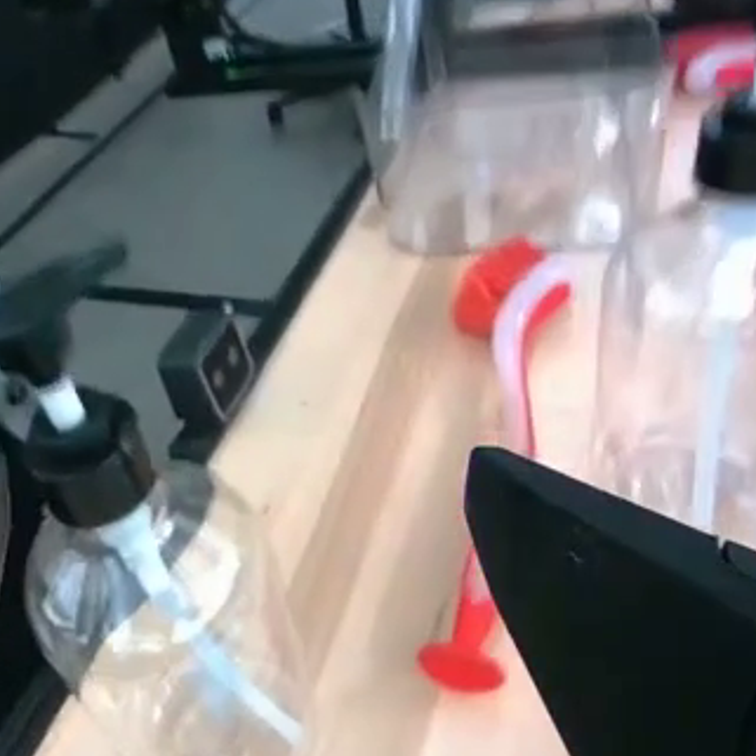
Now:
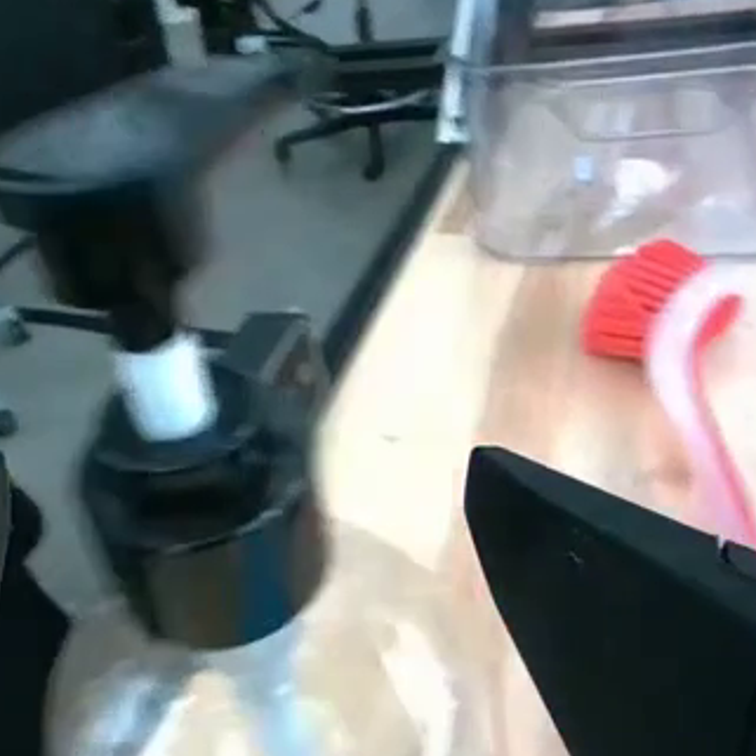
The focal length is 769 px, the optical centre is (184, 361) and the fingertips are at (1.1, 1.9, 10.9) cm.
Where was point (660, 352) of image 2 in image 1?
[500, 330]
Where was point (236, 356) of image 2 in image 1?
[176, 348]
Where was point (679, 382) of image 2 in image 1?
[510, 354]
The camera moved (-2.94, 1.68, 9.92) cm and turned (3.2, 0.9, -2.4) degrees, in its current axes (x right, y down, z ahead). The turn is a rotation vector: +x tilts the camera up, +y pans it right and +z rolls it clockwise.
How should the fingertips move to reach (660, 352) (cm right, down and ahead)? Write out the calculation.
Same point in image 1: (500, 330)
Lens distortion: small
With the camera's turn undone = (500, 330) rotated by (-3.2, -0.9, 2.4) degrees = (486, 386)
Disparity in x = 486 − 660 = -174 px
Pixels from centre = 486 − 184 = 302 px
Depth = (focal length × move right − pixels from centre × move ahead) / disparity = (769 × (-2.94) − 302 × 9.92) / (-174) = (-2260.86 − 2995.84) / (-174) = -5256.7 / (-174) = 30.2 cm
Right of the camera ≈ 18.9 cm
Down from the camera ≈ -0.4 cm
Offset = (right, down, depth) − fingertips = (18.9, -0.4, 30.2) − (1.1, 1.9, 10.9) = (17.8, -2.3, 19.3) cm
Is that point where the fingertips would close? no
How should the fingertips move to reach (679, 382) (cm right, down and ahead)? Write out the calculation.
Same point in image 1: (510, 354)
Lens distortion: small
With the camera's turn undone = (510, 354) rotated by (-3.2, -0.9, 2.4) degrees = (495, 410)
Disparity in x = 495 − 679 = -184 px
Pixels from centre = 495 − 184 = 311 px
Depth = (focal length × move right − pixels from centre × move ahead) / disparity = (769 × (-2.94) − 311 × 9.92) / (-184) = (-2260.86 − 3085.12) / (-184) = -5345.98 / (-184) = 29.1 cm
Right of the camera ≈ 19.0 cm
Down from the camera ≈ 0.8 cm
Offset = (right, down, depth) − fingertips = (19.0, 0.8, 29.1) − (1.1, 1.9, 10.9) = (17.9, -1.1, 18.2) cm
Is that point where the fingertips would close? no
